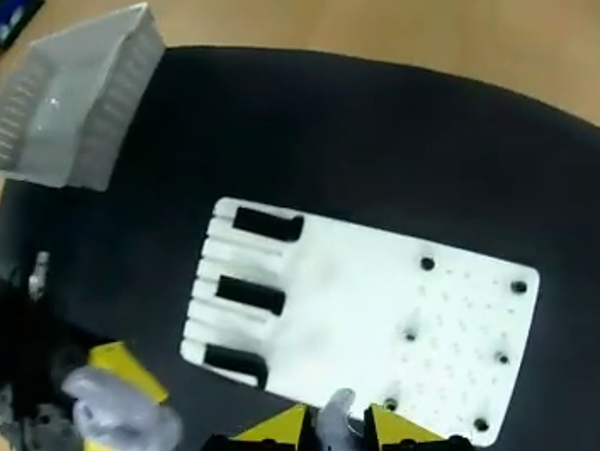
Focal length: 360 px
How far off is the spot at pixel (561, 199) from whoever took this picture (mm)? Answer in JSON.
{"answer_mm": 263}
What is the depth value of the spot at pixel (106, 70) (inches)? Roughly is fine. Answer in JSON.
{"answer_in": 13}
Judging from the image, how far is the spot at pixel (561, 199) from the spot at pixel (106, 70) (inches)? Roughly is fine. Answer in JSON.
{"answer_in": 19}
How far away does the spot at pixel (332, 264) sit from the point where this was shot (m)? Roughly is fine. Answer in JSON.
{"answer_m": 0.30}
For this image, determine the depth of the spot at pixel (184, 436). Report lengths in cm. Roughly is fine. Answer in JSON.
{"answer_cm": 31}
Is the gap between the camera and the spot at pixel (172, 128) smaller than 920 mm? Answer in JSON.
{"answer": true}
